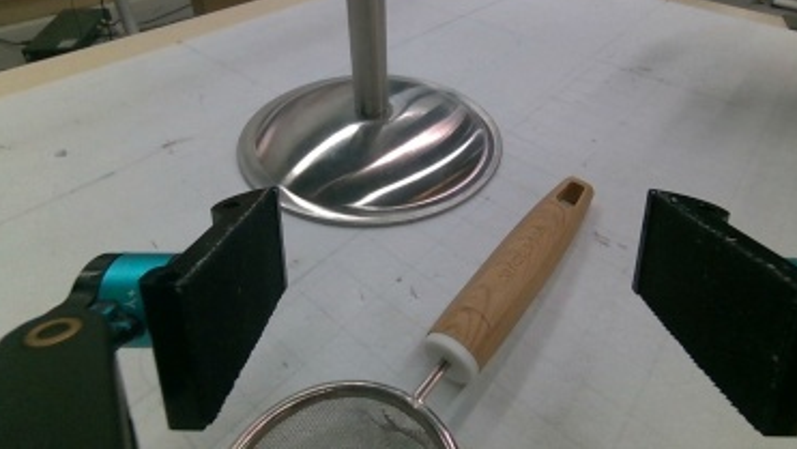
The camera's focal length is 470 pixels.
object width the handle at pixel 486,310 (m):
0.02
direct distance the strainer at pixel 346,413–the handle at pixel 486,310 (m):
0.06
